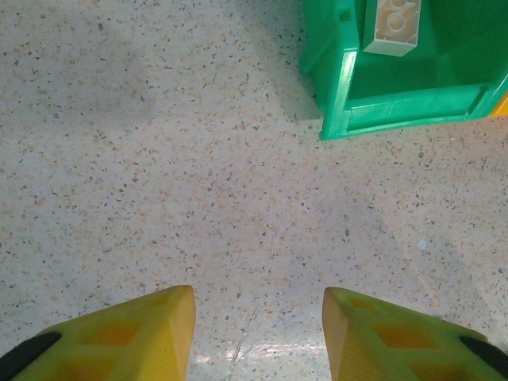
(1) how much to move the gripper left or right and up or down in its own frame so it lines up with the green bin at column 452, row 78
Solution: right: 143 millimeters; up: 43 millimeters
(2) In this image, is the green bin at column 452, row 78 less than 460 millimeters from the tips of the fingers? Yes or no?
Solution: yes
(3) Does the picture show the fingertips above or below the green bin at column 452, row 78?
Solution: below
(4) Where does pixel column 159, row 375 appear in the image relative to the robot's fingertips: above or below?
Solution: below
